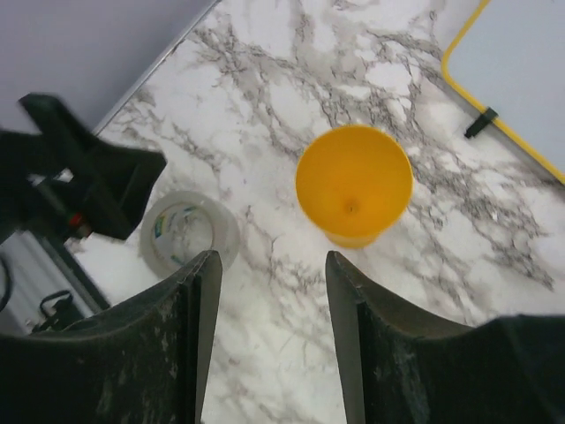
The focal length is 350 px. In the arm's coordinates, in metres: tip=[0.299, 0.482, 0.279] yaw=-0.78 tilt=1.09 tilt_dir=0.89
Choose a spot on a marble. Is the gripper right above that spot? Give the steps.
Marble: at (269, 74)
Where the gripper would land: (324, 278)
Error right in the picture ≈ -0.061 m
Error up in the picture ≈ 0.266 m
Picture right, in the arm's axes = (cos(yaw), sin(yaw)) = (cos(-0.78), sin(-0.78)) = (0.711, -0.703)
Picture up, in the arm's axes = (-sin(yaw), cos(yaw)) = (0.703, 0.711)
Move = error right · picture right + error up · picture up = -0.061 · (0.711, -0.703) + 0.266 · (0.703, 0.711) = (0.144, 0.232) m
New position = tip + move = (0.299, 0.482) + (0.144, 0.232) = (0.443, 0.714) m
Distance to move = √(0.144² + 0.232²) = 0.273 m
Lined up (within 0.02 m)? 0.273 ≥ 0.02, so no
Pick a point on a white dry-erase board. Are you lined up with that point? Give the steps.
White dry-erase board: at (503, 62)
Where the gripper would land: (324, 278)
Error right in the picture ≈ 0.191 m
Error up in the picture ≈ 0.203 m
Picture right, in the arm's axes = (cos(yaw), sin(yaw)) = (cos(-0.78), sin(-0.78)) = (0.711, -0.703)
Picture up, in the arm's axes = (-sin(yaw), cos(yaw)) = (0.703, 0.711)
Move = error right · picture right + error up · picture up = 0.191 · (0.711, -0.703) + 0.203 · (0.703, 0.711) = (0.279, 0.010) m
New position = tip + move = (0.299, 0.482) + (0.279, 0.010) = (0.578, 0.492) m
Distance to move = √(0.279² + 0.010²) = 0.279 m
Lined up (within 0.02 m)? 0.279 ≥ 0.02, so no
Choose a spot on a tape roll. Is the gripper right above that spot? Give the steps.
Tape roll: at (187, 223)
Where the gripper would land: (324, 278)
Error right in the picture ≈ -0.173 m
Error up in the picture ≈ 0.074 m
Picture right, in the arm's axes = (cos(yaw), sin(yaw)) = (cos(-0.78), sin(-0.78)) = (0.711, -0.703)
Picture up, in the arm's axes = (-sin(yaw), cos(yaw)) = (0.703, 0.711)
Move = error right · picture right + error up · picture up = -0.173 · (0.711, -0.703) + 0.074 · (0.703, 0.711) = (-0.071, 0.174) m
New position = tip + move = (0.299, 0.482) + (-0.071, 0.174) = (0.228, 0.656) m
Distance to move = √((-0.071)² + 0.174²) = 0.188 m
Lined up (within 0.02 m)? 0.188 ≥ 0.02, so no
